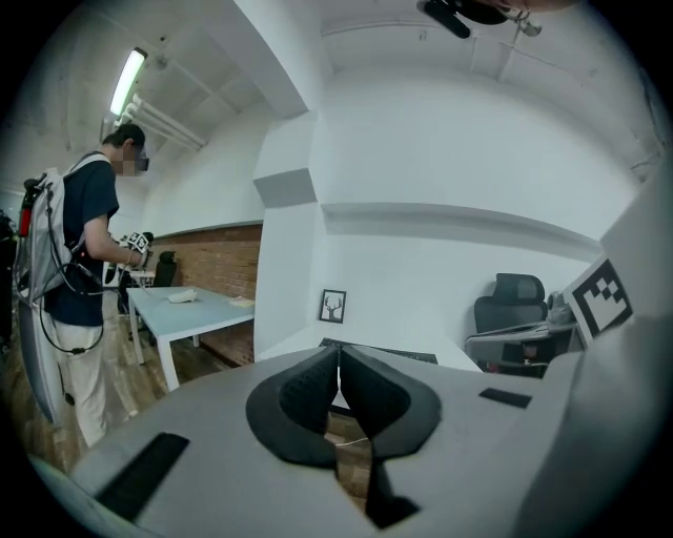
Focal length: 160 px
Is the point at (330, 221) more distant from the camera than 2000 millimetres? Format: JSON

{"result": false}

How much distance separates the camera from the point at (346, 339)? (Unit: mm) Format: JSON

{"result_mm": 707}

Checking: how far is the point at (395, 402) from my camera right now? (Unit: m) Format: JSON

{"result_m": 0.056}

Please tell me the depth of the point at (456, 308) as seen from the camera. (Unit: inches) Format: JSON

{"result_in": 31.5}

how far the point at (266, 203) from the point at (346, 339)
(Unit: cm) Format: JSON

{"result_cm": 97.7}

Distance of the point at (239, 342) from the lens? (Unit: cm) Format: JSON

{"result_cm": 125.2}

